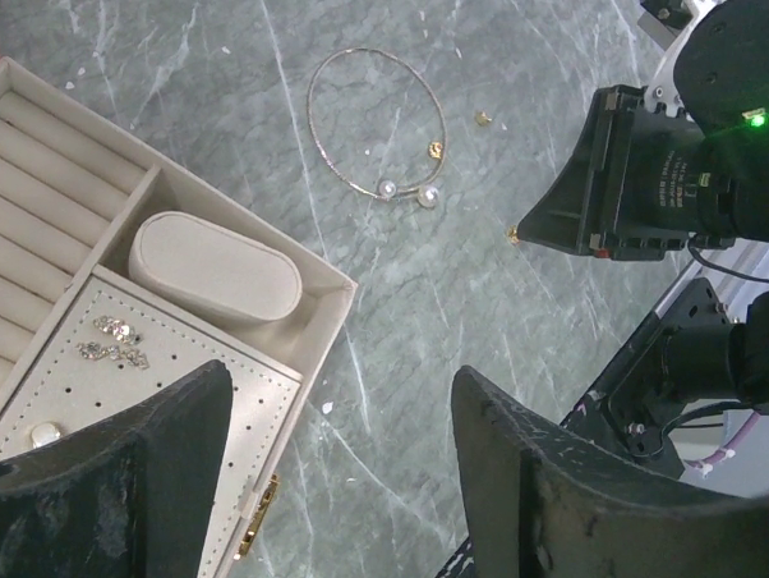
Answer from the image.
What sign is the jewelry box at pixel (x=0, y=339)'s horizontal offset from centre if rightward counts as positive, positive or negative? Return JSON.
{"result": "negative"}
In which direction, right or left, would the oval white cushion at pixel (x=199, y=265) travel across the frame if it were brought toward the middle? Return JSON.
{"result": "right"}
